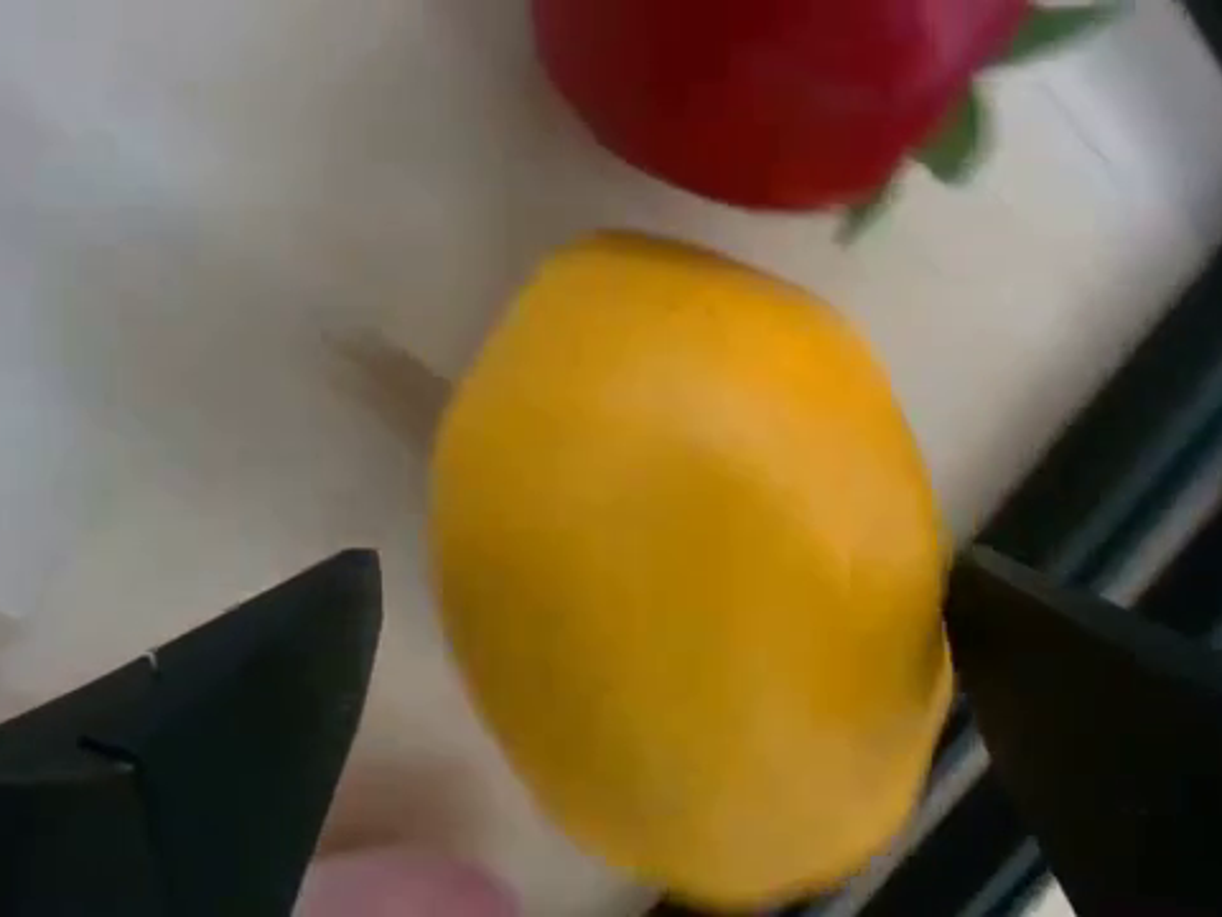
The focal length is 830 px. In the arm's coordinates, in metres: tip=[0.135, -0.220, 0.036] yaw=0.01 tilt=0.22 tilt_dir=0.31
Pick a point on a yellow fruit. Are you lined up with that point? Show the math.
Yellow fruit: pixel (681, 666)
Going straight down, the gripper lands at: (684, 599)
Error right in the picture: about -0.003 m
Error up in the picture: about -0.006 m
Picture right, in the arm's axes = (cos(yaw), sin(yaw)) = (cos(0.01), sin(0.01)) = (1.000, 0.010)
Picture up, in the arm's axes = (-sin(yaw), cos(yaw)) = (-0.010, 1.000)
Move = error right * picture right + error up * picture up = -0.003 * (1.000, 0.010) + (-0.006) * (-0.010, 1.000) = (-0.003, -0.006) m
Target = tip + move = (0.135, -0.220) + (-0.003, -0.006) = (0.132, -0.226) m
Distance to move = sqrt((-0.003)^2 + (-0.006)^2) = 0.007 m
Lined up (within 0.02 m)? 0.007 < 0.02, so yes
